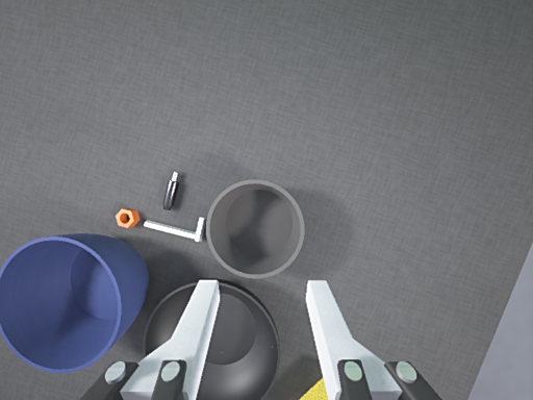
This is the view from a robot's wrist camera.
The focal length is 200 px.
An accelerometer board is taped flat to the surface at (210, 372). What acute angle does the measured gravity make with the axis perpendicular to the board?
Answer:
31°
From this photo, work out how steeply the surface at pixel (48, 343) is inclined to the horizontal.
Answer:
84°
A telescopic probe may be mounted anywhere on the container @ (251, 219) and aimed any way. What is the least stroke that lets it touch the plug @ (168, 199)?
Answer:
5.8 cm
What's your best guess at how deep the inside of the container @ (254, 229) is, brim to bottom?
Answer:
4.1 cm
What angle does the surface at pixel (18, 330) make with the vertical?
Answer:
2°
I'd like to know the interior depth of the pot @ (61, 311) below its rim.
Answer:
5.5 cm
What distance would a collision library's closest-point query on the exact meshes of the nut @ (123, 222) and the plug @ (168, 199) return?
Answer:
3.5 cm
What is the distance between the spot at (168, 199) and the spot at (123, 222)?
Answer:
6.2 cm
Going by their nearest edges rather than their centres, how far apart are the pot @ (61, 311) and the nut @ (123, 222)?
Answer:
1.4 cm
